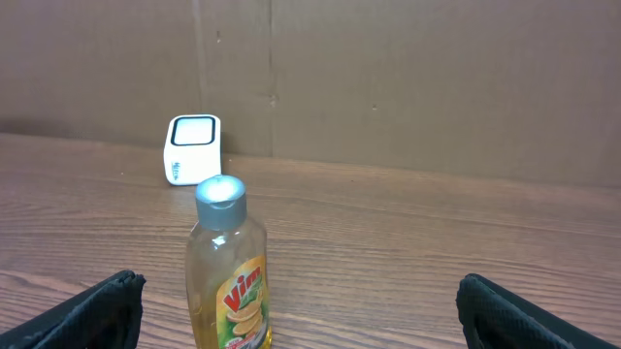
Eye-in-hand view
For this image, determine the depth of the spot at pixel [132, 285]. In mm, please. 90
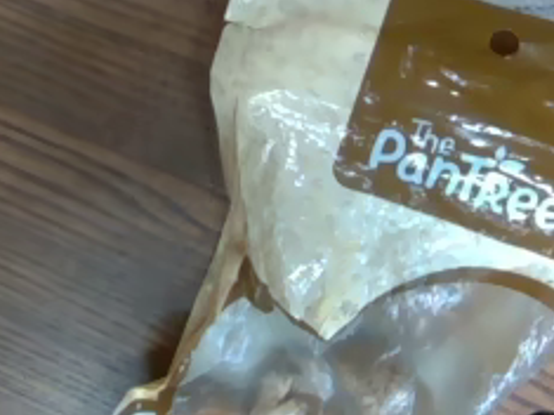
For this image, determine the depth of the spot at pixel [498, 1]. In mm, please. 254
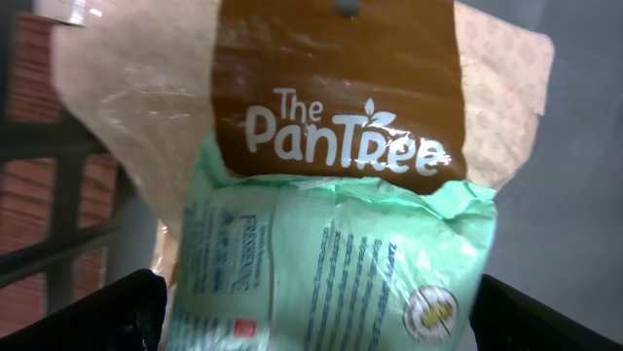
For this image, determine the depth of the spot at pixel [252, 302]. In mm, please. 73
